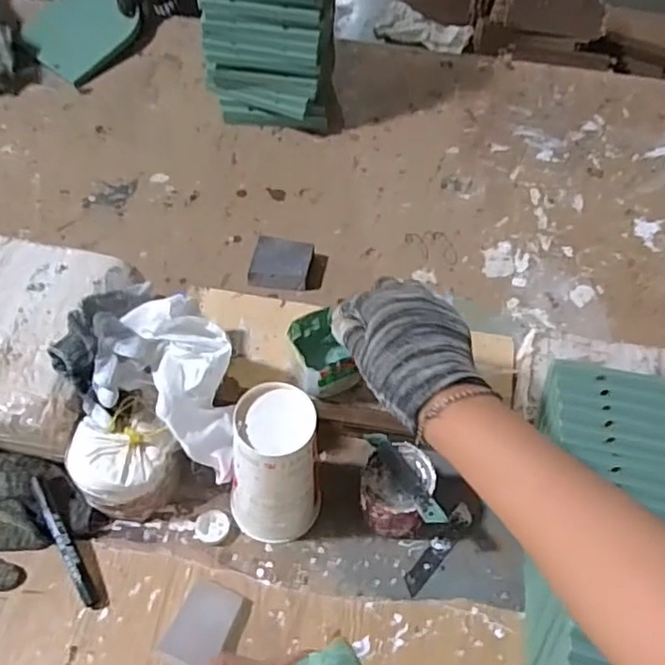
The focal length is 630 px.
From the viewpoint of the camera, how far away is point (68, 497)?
0.594 metres

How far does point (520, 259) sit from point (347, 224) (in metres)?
0.223

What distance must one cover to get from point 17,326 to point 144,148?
0.381 meters

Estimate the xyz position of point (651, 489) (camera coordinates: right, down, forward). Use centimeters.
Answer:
(24.0, 11.9, 46.7)

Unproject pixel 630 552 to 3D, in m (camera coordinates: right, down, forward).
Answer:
(0.143, 0.105, 0.295)

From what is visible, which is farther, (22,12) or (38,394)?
(22,12)

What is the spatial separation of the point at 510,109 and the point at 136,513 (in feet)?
2.504

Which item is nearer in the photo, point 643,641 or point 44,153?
point 643,641

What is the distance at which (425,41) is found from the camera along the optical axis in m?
1.972

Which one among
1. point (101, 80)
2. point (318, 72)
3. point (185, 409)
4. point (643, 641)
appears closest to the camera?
point (643, 641)

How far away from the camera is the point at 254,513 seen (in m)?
0.548

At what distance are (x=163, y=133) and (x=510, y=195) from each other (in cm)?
48.7

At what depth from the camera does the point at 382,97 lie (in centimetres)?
96.8

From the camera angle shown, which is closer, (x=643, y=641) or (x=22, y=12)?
(x=643, y=641)

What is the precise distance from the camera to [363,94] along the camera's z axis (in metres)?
0.968

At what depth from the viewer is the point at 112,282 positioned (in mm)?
646

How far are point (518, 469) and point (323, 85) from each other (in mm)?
671

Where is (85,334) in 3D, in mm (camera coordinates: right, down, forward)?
(-221, 3, 569)

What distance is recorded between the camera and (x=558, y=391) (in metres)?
0.517

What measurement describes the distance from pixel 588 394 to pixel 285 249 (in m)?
0.392

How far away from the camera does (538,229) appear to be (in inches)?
32.38

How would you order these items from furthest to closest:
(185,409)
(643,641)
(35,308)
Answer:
(35,308)
(185,409)
(643,641)

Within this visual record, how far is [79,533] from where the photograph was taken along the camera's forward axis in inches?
22.52
